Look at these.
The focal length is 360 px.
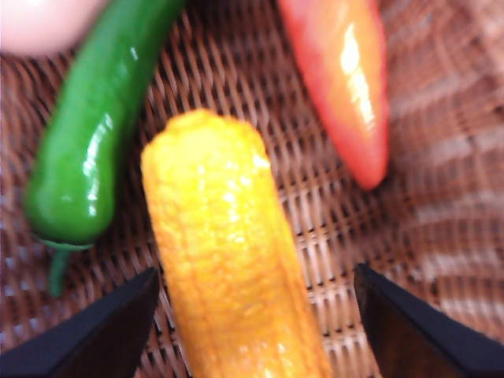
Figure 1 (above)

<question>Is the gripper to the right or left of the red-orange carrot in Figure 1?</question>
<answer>left</answer>
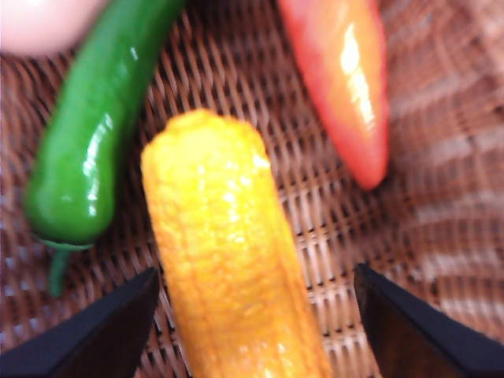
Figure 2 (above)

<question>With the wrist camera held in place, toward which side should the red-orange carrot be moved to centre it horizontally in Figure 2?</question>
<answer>left</answer>
